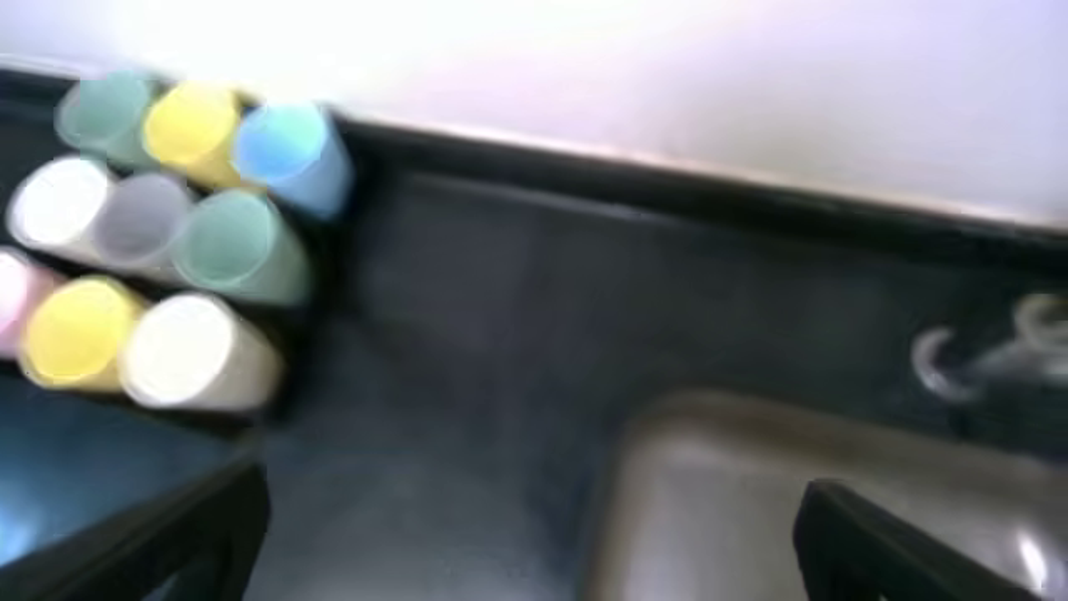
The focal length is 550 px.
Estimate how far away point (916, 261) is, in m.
0.42
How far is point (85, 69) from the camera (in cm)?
50.7
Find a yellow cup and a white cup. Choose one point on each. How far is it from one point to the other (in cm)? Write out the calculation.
Yellow cup: pixel (79, 326), depth ≈ 37.8 cm
White cup: pixel (202, 361), depth ≈ 35.9 cm
Gap in the image plane ≈ 10.1 cm
Depth gap = 37.8 - 35.9 = 1.9 cm
Straight-line distance = sqrt(gap in the image plane^2 + depth gap^2) = sqrt(10.1^2 + 1.9^2) = 10.3 cm
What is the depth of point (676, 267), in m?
0.44
